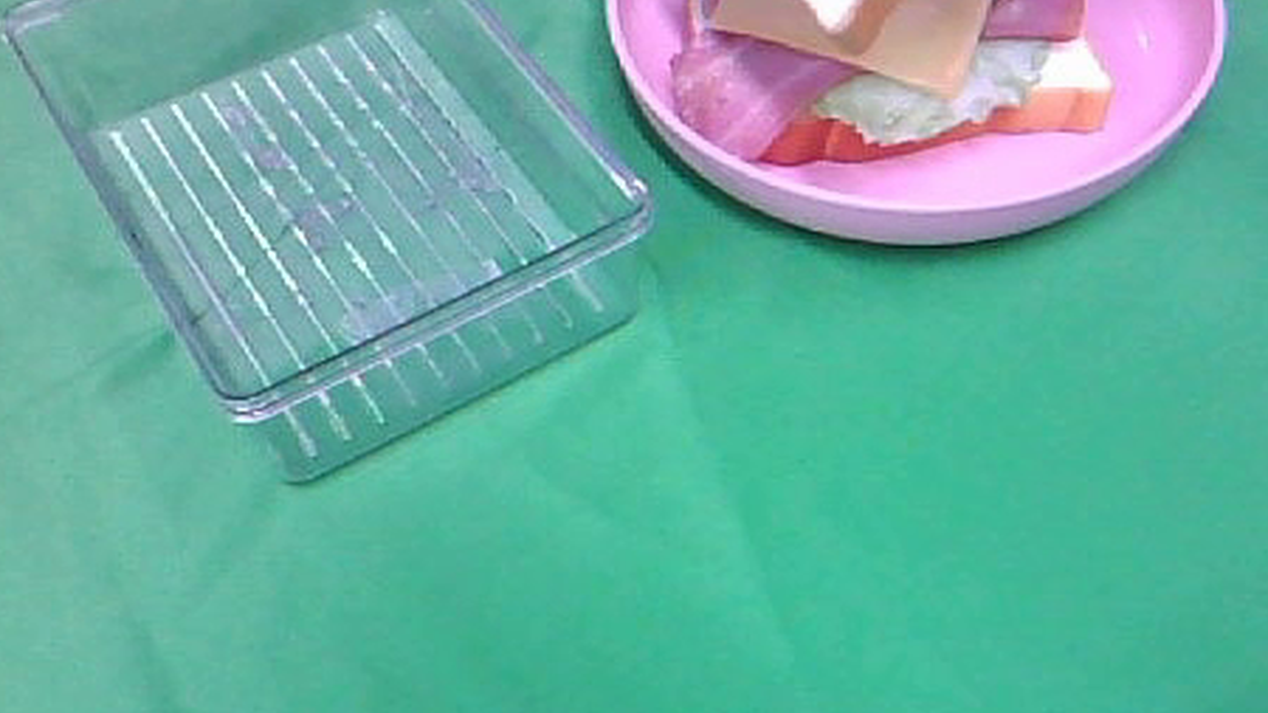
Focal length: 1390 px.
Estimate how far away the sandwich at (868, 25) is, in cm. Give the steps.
Real size ≈ 13.2 cm
Endpoints: (689, 24), (1080, 28)
Size in the image = √((1080 - 689)² + (28 - 24)²) = 391 px
Depth = focal length · real size / size in the image = 1390 · 13.2 / 391 = 46.9 cm
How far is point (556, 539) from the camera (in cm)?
40.0
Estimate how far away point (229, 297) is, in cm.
44.6
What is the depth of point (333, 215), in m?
0.464
